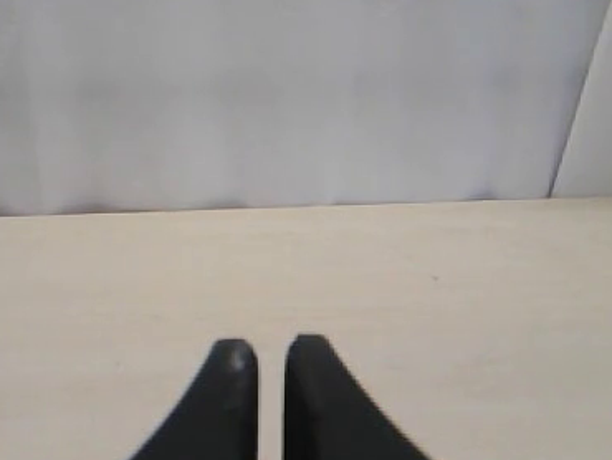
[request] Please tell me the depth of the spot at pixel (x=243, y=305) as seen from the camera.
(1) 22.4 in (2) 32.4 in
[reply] (1)
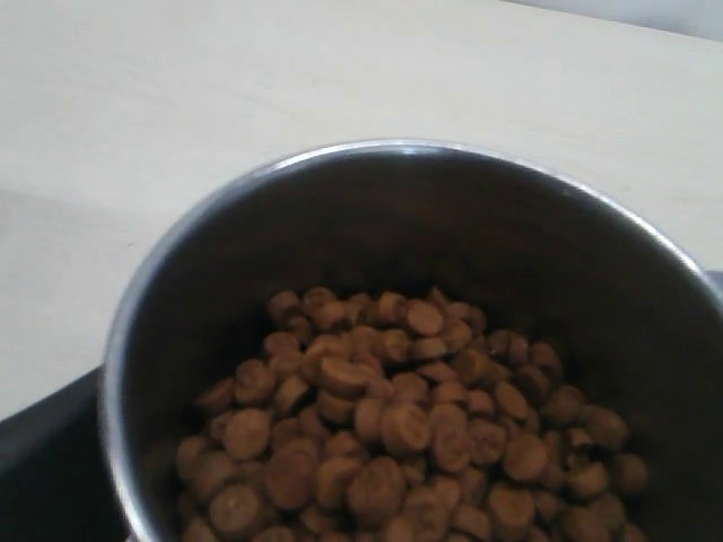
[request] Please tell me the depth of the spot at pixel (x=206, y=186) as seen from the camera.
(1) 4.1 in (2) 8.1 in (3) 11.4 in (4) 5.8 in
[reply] (2)
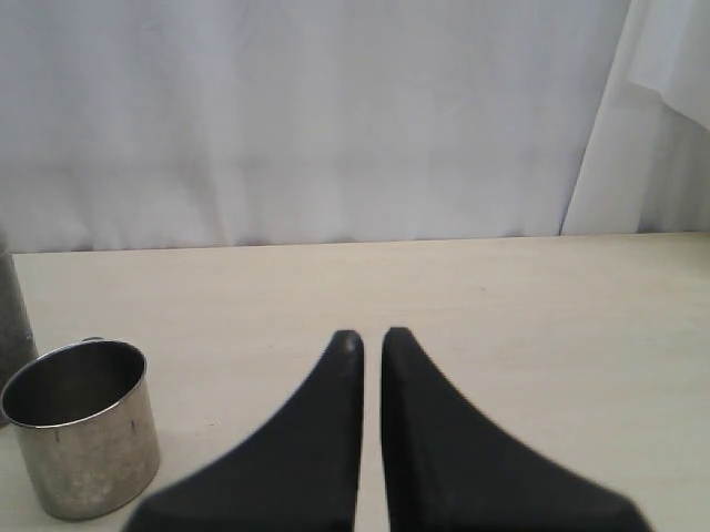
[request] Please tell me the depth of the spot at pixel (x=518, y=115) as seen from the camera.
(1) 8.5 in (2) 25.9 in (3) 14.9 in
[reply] (2)
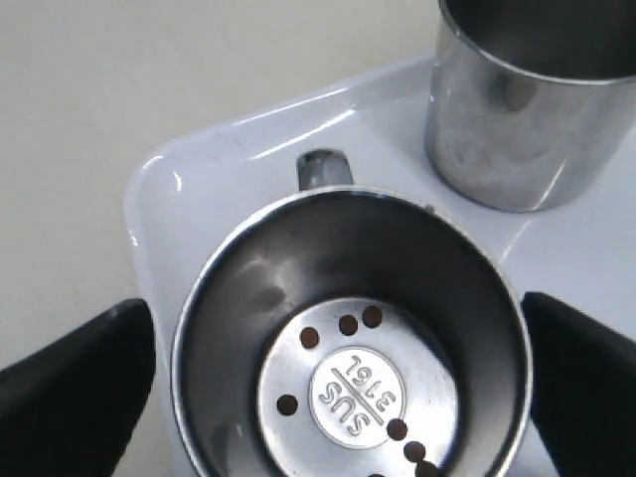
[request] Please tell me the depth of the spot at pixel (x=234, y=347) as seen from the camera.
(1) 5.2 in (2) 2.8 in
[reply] (1)
